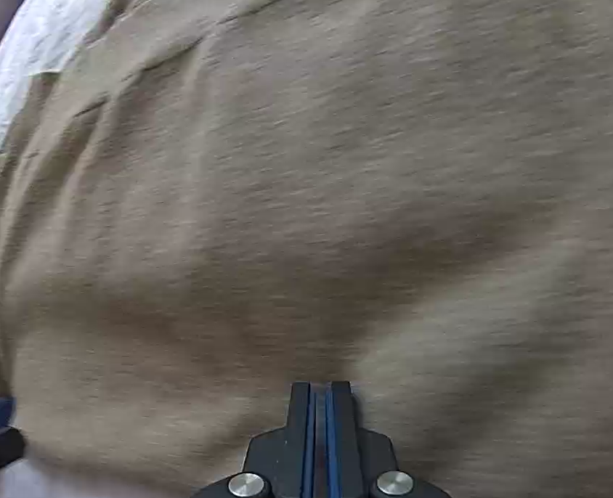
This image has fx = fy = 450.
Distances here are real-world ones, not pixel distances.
**Now find how far pixel (279,325) is from pixel (12,399).**
21.2cm.

**Find the real distance, not the image one, between pixel (368,141) and pixel (185,339).**
9.4cm.

**Pixel (59,75) is how far from pixel (365,446)?**
34.3cm.

**distance camera pixel (279,325)**
13.6cm.

